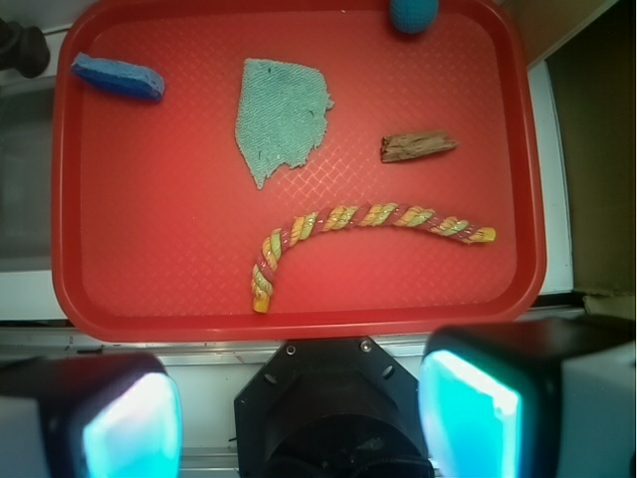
Pixel [218, 21] lies at a distance from the wood chip at [418, 147] of about 20.4 cm.
The camera is separated from pixel [70, 256] by 25.6 cm.
The straight-line distance between pixel [295, 232] and pixel [514, 28] is 27.0 cm.
The teal cloth at [281, 115] lies at roughly 26.9 cm from the camera.
The camera sees pixel [218, 21] at a depth of 27.5 cm.
The vector from the teal cloth at [281, 115] to the red tray at [299, 319] has a length of 16.7 cm.
The distance from the camera to the wood chip at [418, 147] comes out to 26.8 cm.
Pixel [70, 256] lies at a distance from pixel [113, 181] of about 7.0 cm.
